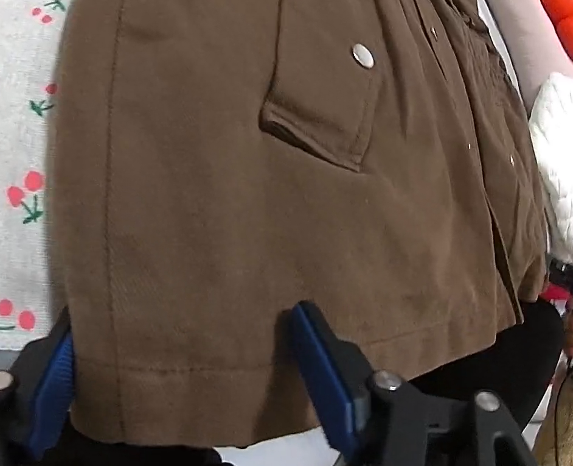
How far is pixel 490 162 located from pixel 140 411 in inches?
14.52

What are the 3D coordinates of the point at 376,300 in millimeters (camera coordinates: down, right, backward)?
(31, 43, -173)

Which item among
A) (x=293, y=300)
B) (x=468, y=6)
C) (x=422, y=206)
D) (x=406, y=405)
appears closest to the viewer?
(x=406, y=405)

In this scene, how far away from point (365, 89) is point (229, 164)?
11.1 centimetres

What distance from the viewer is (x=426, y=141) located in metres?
0.23

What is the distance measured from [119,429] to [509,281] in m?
0.31

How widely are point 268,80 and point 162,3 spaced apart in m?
0.06

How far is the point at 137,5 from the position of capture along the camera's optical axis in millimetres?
115

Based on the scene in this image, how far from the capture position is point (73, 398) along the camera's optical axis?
8.5cm

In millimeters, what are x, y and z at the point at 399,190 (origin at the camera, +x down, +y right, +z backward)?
(-23, 64, -203)

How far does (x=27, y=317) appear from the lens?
9.9 cm

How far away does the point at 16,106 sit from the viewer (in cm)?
10.1

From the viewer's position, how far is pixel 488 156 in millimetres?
337

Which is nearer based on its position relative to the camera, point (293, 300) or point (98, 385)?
point (98, 385)

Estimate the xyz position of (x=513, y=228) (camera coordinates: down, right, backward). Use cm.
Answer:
(-0.2, 24.1, -34.1)

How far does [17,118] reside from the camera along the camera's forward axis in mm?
101

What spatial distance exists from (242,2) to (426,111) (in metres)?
0.14

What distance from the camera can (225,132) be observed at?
134 mm

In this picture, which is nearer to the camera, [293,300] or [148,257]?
[148,257]

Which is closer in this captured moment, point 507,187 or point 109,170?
point 109,170

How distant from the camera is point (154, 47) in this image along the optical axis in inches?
4.66

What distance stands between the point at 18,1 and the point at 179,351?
5.89 inches

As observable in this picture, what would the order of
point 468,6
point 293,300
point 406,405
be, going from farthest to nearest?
1. point 468,6
2. point 293,300
3. point 406,405
